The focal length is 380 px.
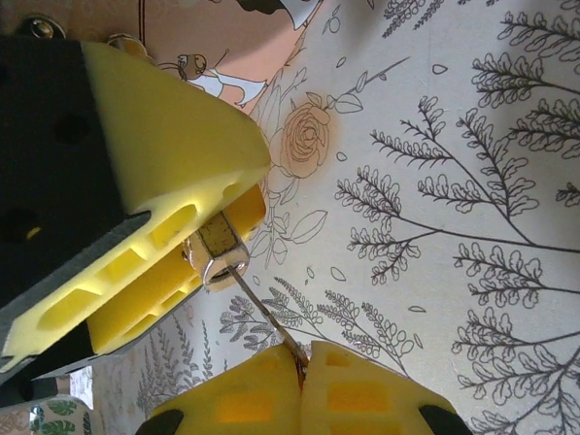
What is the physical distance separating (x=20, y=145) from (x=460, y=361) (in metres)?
0.10

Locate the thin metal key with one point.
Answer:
(263, 314)

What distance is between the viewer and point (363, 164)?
0.11 m

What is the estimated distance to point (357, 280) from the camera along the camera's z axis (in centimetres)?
11.3

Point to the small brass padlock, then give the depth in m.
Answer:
(215, 246), 0.082 m

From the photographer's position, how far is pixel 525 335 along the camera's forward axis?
7.6 centimetres

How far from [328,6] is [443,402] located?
11.9 cm

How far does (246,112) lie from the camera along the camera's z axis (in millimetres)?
162

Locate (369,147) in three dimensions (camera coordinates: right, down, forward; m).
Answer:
(0.023, -0.020, 0.110)

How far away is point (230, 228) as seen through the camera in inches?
3.31

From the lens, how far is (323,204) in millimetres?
126

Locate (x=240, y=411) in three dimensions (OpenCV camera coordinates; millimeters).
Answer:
(-10, 37, 72)

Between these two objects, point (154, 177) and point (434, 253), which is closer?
point (154, 177)

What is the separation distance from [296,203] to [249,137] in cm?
5.4

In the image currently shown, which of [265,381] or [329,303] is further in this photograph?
[329,303]

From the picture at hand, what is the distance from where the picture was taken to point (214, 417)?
6.3 centimetres

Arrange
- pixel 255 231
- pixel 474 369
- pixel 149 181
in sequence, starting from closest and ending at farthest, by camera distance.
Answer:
pixel 149 181, pixel 474 369, pixel 255 231

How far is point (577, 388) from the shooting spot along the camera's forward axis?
0.07 metres

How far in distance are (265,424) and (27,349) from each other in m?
0.04
